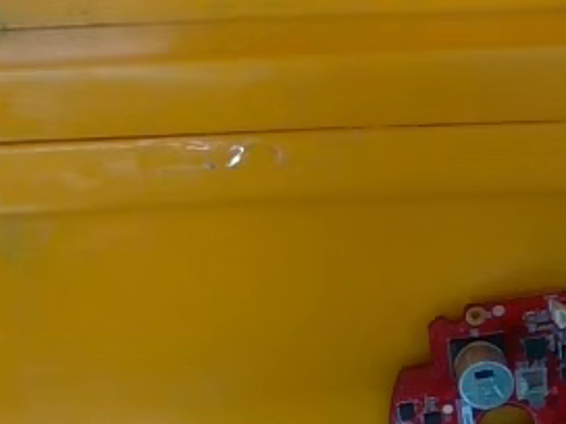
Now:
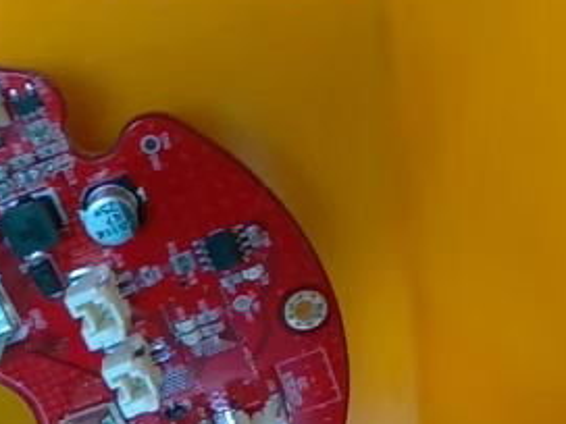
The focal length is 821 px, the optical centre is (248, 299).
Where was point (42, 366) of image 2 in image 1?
[547, 410]
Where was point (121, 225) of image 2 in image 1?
out of view
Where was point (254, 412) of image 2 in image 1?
out of view
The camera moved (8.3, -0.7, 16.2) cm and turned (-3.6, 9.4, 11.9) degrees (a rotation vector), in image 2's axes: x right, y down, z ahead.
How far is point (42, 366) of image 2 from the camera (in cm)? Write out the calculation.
Match in image 1: (547, 410)
Lens distortion: small
Corrected for the turn = (547, 410) rotated by (3.6, -9.4, -11.9) degrees = (412, 307)
Disparity in x = 412 - 42 = 370 px
Pixels from centre = 412 - 248 = 164 px
Depth = (focal length * move right - pixels from centre * move ahead) / disparity = (821 * 8.3 - 164 * 16.2) / 370 = (6814.3 - 2656.8) / 370 = 4157.5 / 370 = 11.2 cm
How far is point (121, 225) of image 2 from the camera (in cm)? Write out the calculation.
Match in image 1: out of view, so can't triangulate
Estimated depth ≈ 9.8 cm
